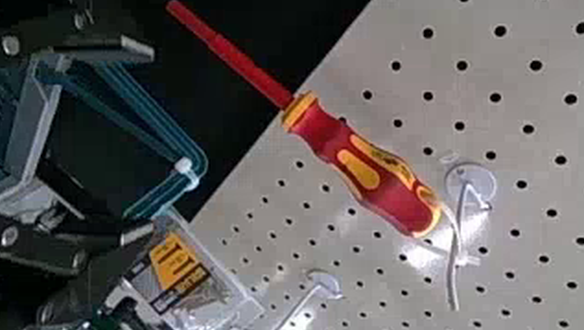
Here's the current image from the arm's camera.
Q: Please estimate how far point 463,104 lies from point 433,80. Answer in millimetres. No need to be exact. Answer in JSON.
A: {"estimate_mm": 26}
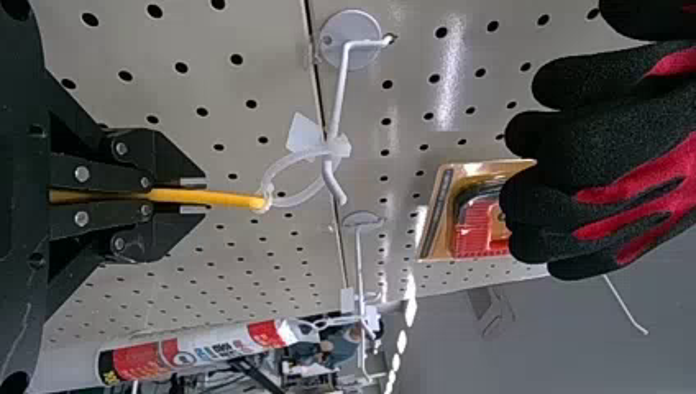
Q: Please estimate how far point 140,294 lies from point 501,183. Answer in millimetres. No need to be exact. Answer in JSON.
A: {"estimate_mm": 374}
